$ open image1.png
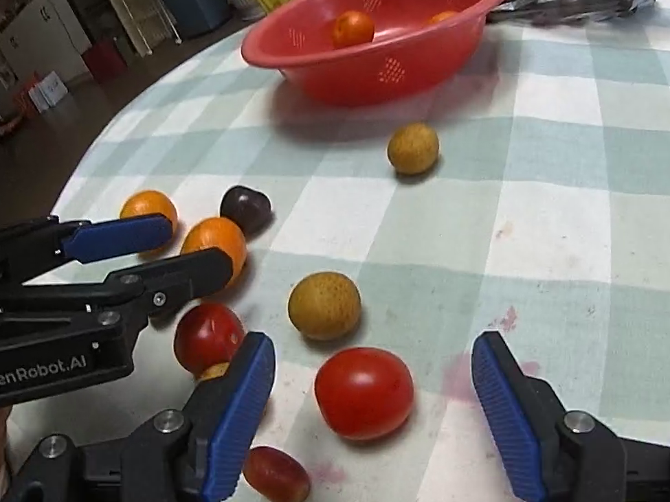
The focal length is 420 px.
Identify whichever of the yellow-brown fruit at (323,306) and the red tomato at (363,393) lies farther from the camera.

the yellow-brown fruit

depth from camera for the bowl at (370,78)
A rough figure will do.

24 centimetres

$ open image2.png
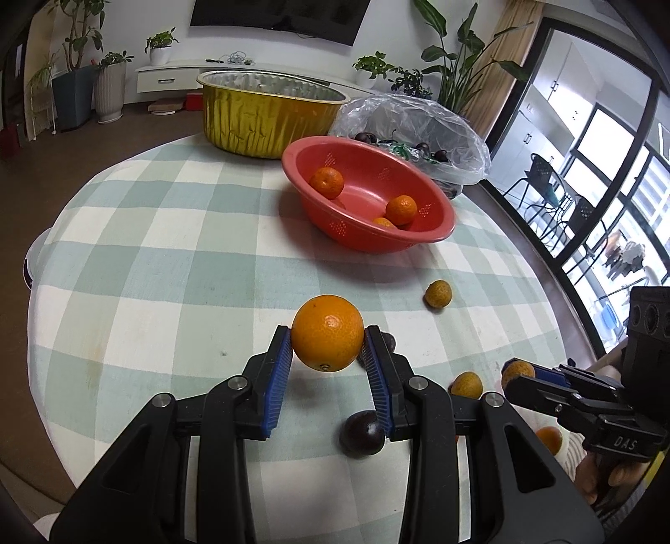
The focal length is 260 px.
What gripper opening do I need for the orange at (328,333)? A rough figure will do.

3 centimetres

